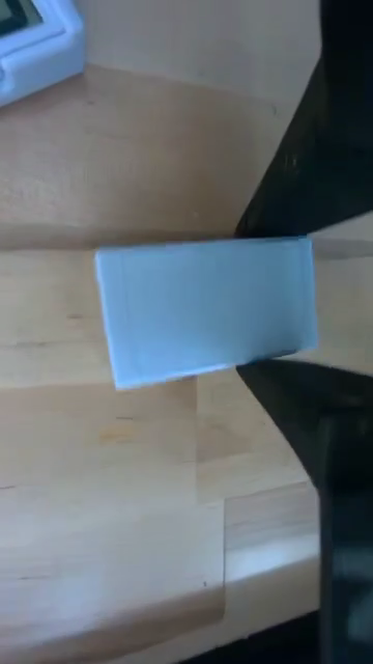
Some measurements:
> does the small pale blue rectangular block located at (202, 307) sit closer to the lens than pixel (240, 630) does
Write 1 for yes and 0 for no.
1
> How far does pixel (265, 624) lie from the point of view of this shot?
11.8 cm, roughly.
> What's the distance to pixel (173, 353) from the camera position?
8.7 cm from the camera.
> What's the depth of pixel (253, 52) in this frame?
It's 10.1 cm away.
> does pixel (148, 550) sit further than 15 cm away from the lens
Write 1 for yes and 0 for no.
0
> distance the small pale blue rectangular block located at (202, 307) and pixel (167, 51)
My estimate is 7.2 cm.
